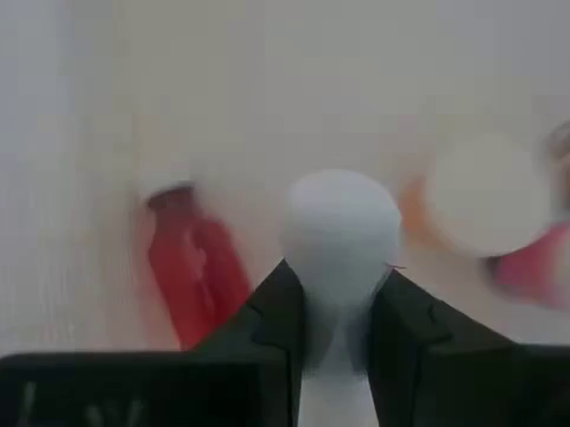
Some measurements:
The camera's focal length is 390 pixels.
Measured from the camera, the surface at 87,139 is 9.0 in away.
The camera is separated from the surface at 54,172 by 9.0 in.
Measured in 3D, the distance from the surface at 50,191 to the surface at 244,275 is 5.1 in.
From the viewpoint of this photo, the surface at 415,101 is 8.5 in away.
The surface at 379,285 sits 3.3 in from the camera.
